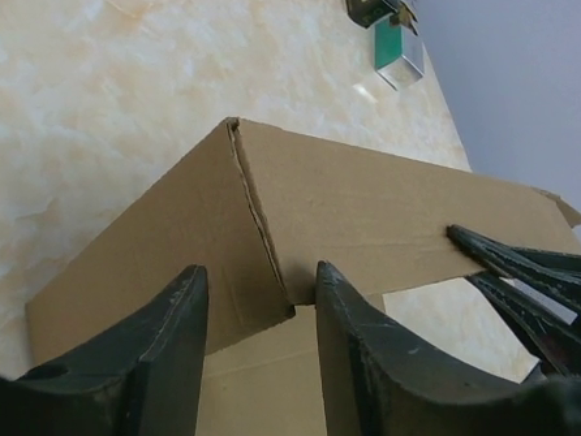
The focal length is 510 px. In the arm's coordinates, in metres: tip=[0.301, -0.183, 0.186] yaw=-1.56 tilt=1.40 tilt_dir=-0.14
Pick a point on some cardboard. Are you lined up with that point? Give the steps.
Cardboard: pixel (265, 201)
Where the gripper would land if lowered vertically: (258, 277)
Error right in the image: about -0.004 m
Error up in the image: about 0.020 m
Image right, in the arm's axes = (cos(yaw), sin(yaw)) = (cos(-1.56), sin(-1.56)) = (0.011, -1.000)
Image up, in the arm's axes = (-sin(yaw), cos(yaw)) = (1.000, 0.011)
Move = error right * image right + error up * image up = -0.004 * (0.011, -1.000) + 0.020 * (1.000, 0.011) = (0.020, 0.004) m
New position = tip + move = (0.301, -0.183) + (0.020, 0.004) = (0.321, -0.179) m
Length of the move = sqrt(0.020^2 + 0.004^2) = 0.02040 m
Lined up (within 0.02 m)? 0.02040 >= 0.02, so no
